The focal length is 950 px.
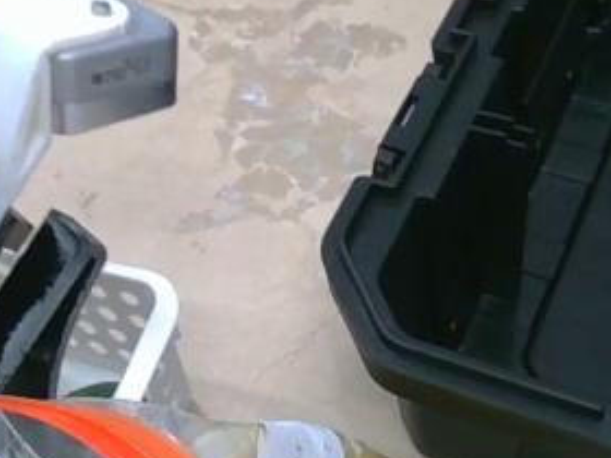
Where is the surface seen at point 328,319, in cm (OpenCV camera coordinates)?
(1.0, 4.2, 43.7)

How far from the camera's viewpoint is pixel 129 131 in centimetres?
52.9

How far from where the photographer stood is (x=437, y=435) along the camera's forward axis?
14.21 inches

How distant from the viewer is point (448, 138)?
1.163 ft

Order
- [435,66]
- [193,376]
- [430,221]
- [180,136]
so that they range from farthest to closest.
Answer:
[180,136], [193,376], [435,66], [430,221]

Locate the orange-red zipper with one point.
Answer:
(114, 435)

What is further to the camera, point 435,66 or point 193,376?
point 193,376

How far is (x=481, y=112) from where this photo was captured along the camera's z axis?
361 millimetres

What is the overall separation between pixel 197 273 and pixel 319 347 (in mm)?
76

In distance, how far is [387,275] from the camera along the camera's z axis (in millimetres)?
324

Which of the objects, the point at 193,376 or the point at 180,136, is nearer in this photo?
the point at 193,376

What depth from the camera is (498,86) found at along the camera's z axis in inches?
14.83

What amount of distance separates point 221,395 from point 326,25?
243 millimetres

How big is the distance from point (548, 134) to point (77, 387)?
256 mm

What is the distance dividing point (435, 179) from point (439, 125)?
0.03m

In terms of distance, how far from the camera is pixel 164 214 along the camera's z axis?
0.49 meters

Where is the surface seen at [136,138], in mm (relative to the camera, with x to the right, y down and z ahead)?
(-94, -49, 525)

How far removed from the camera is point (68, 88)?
0.832ft
